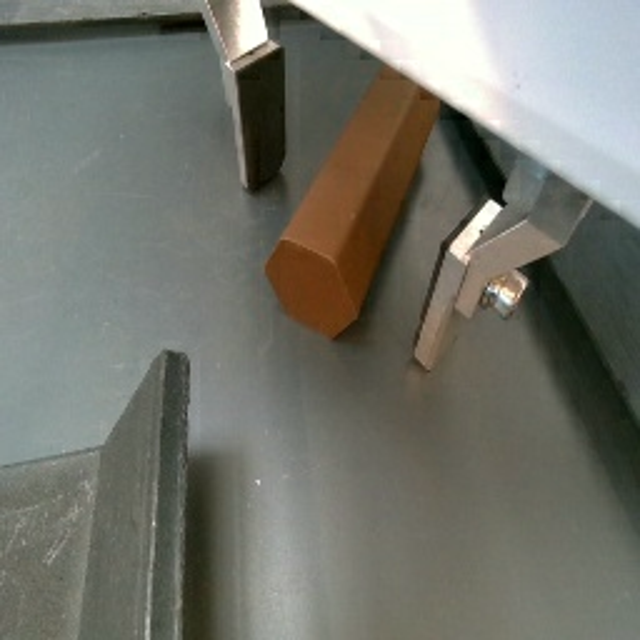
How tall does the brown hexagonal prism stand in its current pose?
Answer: 0.029 metres
